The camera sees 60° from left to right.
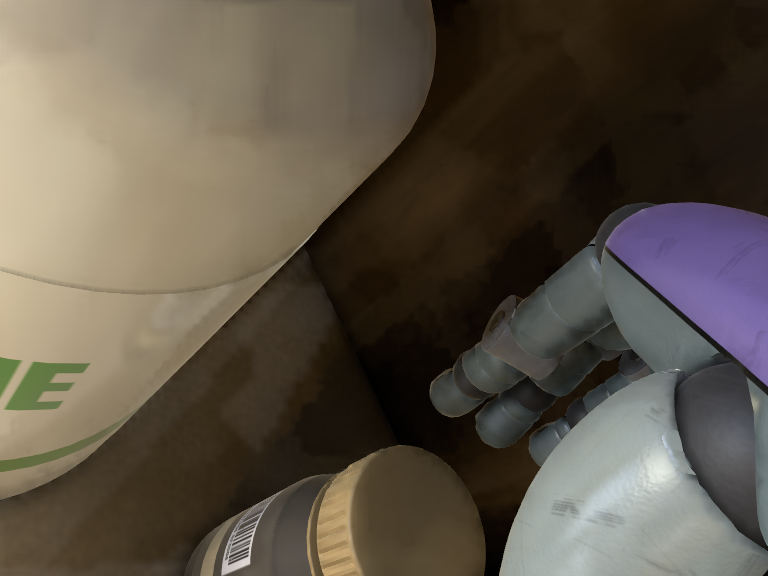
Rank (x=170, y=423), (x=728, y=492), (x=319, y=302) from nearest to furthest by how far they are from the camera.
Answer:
(x=728, y=492)
(x=170, y=423)
(x=319, y=302)

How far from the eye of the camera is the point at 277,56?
90mm

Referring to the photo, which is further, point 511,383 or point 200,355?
point 200,355

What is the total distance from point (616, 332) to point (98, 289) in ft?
0.375

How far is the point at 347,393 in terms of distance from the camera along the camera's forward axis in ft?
1.078

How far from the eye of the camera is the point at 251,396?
295 millimetres

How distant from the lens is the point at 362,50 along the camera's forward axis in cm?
10.2

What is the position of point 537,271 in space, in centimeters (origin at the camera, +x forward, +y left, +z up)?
(26.4, -6.1, 0.7)

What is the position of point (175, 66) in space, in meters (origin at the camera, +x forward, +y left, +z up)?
(0.082, 0.026, 0.027)

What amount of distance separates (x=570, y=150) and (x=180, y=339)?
0.164m

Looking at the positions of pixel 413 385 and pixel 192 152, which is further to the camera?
pixel 413 385

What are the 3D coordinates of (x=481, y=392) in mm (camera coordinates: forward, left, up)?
(179, -26, -28)

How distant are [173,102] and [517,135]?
19.8cm

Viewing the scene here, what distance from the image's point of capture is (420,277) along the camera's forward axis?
30.7 cm

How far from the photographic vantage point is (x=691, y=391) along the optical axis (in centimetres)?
7.9

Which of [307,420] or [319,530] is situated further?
[307,420]

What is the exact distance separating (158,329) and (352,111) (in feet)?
0.198

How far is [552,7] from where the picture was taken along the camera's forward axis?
243 millimetres

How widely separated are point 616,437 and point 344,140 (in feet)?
0.188

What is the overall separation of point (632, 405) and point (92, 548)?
0.211 meters

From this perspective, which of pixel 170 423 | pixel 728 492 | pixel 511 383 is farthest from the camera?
pixel 170 423

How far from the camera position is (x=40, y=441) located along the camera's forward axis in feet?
0.558

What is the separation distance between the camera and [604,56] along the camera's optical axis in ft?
0.763
